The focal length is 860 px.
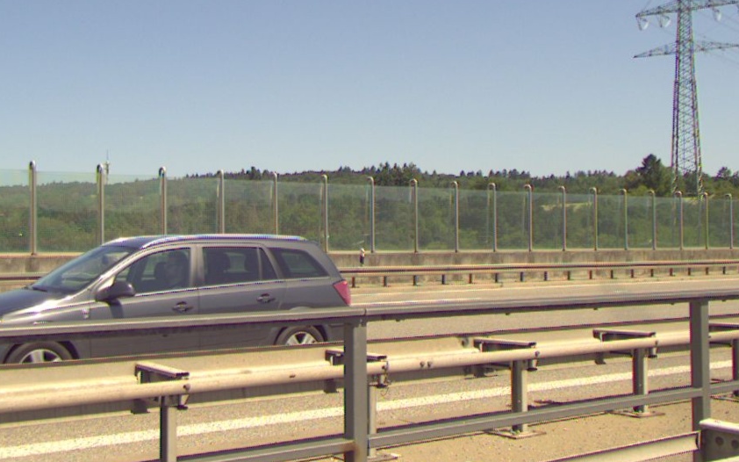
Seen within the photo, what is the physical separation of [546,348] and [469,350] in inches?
27.6

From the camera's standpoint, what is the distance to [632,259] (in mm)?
37673

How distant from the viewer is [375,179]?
30.6 metres

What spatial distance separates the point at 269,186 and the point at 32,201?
7.84 meters

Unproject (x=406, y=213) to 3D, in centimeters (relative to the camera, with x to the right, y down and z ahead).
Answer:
(126, -60, 3209)

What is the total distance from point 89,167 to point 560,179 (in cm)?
2026

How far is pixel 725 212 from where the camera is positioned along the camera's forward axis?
146ft

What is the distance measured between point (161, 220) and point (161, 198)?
0.65 meters

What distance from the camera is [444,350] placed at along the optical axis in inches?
241

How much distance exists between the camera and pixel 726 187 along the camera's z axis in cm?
4460

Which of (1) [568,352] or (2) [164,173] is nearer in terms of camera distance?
(1) [568,352]

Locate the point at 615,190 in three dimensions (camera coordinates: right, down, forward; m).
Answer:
(10.48, -1.72, 39.60)

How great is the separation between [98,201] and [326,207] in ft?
26.4

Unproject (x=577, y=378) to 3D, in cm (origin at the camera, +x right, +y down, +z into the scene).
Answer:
(200, 139, 901)

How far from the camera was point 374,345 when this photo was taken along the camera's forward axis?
5.51 metres

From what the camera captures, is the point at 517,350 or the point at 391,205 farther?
the point at 391,205

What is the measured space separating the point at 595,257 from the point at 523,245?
119 inches

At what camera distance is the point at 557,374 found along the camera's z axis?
30.5ft

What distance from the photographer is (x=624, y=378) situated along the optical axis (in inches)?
364

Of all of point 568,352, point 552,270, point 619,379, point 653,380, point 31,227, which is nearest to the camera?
point 568,352

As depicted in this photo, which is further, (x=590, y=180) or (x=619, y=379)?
(x=590, y=180)

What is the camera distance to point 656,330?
6.97 m

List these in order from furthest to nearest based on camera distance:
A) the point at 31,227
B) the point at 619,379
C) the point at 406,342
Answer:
1. the point at 31,227
2. the point at 619,379
3. the point at 406,342
